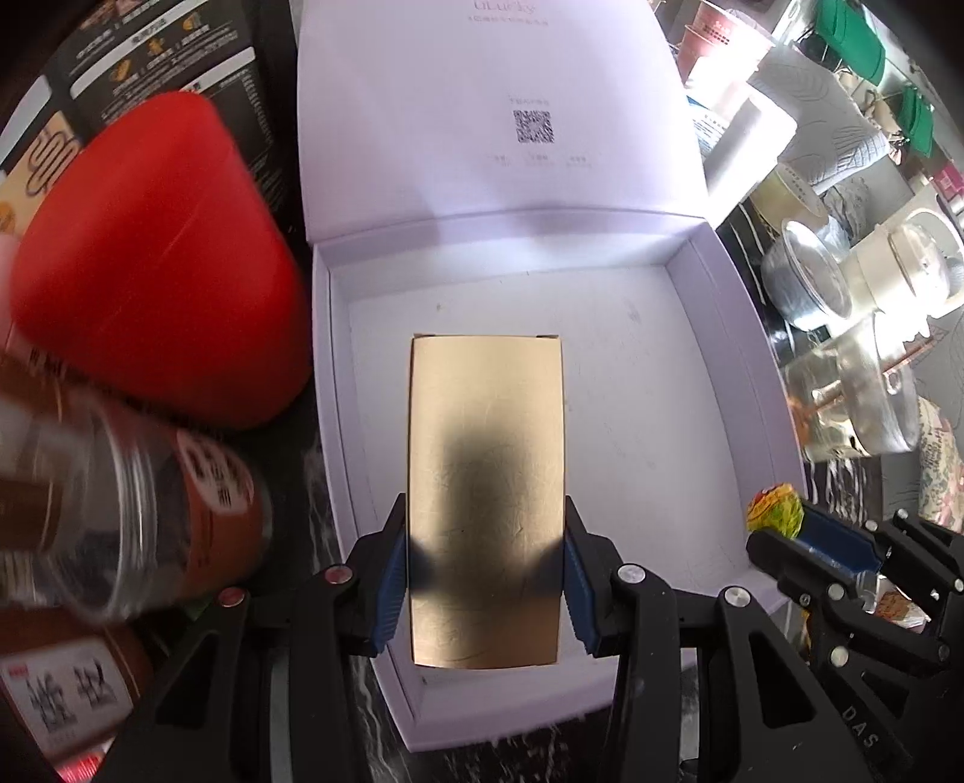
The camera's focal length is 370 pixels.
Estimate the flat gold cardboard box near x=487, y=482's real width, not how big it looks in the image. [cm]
4.4
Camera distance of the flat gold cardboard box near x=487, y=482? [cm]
9.9
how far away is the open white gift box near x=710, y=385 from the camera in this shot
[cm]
20.5
